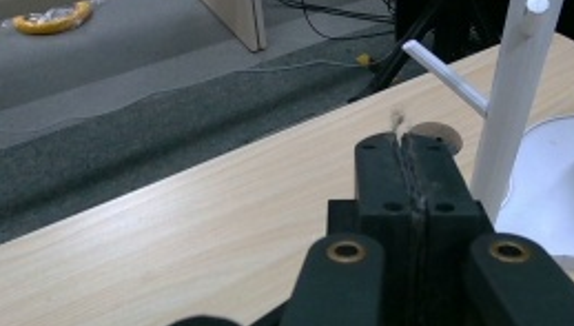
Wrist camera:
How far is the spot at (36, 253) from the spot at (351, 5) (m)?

about 1.813 meters

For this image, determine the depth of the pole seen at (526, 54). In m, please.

about 0.190 meters

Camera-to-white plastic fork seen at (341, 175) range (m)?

I can't spot any white plastic fork.

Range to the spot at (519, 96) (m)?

about 0.209 meters

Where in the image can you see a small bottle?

I don't see a small bottle.

